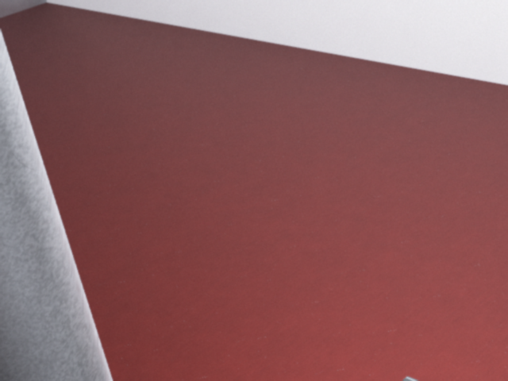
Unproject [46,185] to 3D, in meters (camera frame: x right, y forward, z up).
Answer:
(-0.065, 0.377, 0.002)

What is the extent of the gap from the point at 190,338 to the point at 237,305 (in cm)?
15.9

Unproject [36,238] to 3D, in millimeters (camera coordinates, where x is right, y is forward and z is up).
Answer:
(-66, 363, -15)

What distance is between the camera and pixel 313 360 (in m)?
2.22

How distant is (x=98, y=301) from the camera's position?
2414mm

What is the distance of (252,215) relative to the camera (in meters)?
2.81

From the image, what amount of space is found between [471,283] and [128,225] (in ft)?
2.59

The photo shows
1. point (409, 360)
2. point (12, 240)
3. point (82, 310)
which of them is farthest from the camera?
point (409, 360)

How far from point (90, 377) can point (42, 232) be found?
0.177 ft

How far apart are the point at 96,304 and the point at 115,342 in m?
0.16

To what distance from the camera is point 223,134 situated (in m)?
3.30

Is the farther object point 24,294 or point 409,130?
point 409,130

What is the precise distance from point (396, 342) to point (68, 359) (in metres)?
1.96

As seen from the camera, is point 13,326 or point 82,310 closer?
point 13,326

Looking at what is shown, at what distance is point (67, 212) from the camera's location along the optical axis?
2.80m

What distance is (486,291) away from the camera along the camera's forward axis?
2.49 meters

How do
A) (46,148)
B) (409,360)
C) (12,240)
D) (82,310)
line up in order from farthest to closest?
1. (46,148)
2. (409,360)
3. (82,310)
4. (12,240)

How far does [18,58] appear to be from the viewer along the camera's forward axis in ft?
12.77

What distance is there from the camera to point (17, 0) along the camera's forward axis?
4.40 m

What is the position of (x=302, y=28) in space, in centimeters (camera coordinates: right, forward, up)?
(16.5, 404.7, 54.6)

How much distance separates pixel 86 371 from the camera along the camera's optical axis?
0.39m

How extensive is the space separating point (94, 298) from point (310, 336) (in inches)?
17.85

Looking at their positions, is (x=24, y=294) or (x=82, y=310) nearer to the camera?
(x=24, y=294)
